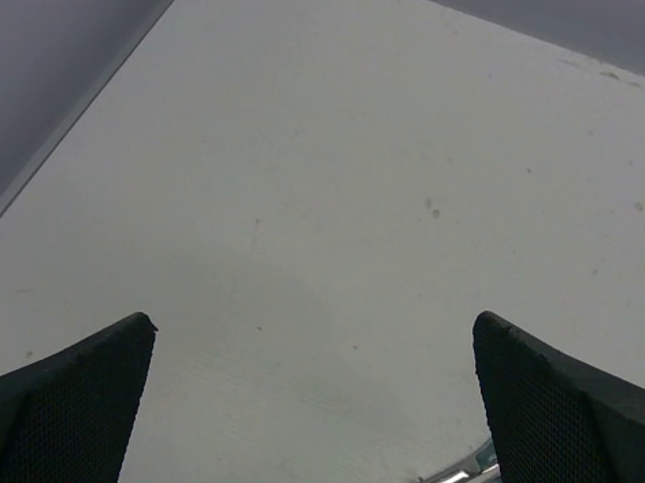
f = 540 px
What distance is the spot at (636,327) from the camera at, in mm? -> 397
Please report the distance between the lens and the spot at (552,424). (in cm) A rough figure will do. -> 10
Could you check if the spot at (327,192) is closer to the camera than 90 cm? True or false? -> true
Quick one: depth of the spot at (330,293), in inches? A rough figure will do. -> 16
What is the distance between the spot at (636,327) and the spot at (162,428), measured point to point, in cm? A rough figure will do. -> 35
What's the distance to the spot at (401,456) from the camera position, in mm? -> 343
